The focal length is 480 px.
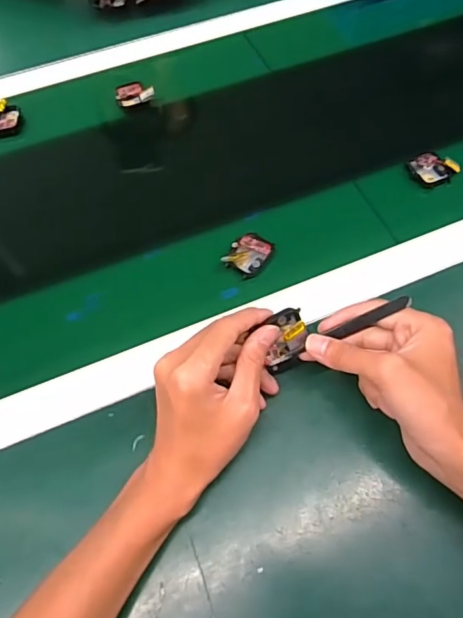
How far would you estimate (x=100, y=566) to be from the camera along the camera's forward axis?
0.32 metres

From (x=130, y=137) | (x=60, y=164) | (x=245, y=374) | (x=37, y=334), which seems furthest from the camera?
(x=130, y=137)

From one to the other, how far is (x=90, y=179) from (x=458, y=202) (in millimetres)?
850

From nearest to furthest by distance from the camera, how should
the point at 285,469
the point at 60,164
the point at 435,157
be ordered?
the point at 285,469, the point at 435,157, the point at 60,164

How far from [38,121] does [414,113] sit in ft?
3.65

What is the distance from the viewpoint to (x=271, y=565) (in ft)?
1.21

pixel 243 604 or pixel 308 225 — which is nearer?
pixel 243 604

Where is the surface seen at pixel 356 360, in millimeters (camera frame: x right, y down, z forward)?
(90, 36, 351)

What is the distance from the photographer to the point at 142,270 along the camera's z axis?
0.48m

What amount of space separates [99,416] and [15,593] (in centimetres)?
12.8

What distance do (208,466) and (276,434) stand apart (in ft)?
0.26

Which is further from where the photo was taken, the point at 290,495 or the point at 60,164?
the point at 60,164

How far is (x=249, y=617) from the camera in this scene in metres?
0.36

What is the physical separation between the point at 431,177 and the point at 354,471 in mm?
313

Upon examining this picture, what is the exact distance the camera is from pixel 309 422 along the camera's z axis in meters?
0.41

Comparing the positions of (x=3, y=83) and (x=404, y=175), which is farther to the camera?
(x=3, y=83)

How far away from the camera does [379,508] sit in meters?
0.38

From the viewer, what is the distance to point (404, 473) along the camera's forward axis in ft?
1.25

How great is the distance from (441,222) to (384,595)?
33.0 centimetres

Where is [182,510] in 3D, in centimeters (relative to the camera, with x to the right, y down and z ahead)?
(-3.3, 13.4, 34.6)

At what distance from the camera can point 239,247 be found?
47.6 centimetres

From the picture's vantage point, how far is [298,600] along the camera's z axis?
357 mm

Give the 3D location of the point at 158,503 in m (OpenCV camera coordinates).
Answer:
(-0.048, 0.127, 0.338)
